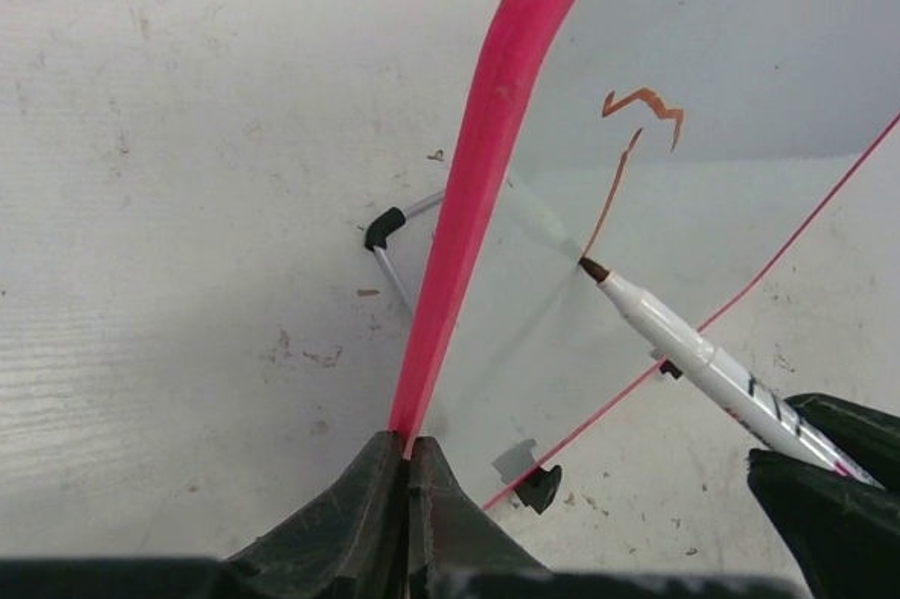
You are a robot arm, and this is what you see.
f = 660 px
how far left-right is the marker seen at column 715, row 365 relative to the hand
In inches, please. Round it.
3 in right
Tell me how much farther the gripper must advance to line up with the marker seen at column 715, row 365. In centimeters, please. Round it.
1 cm
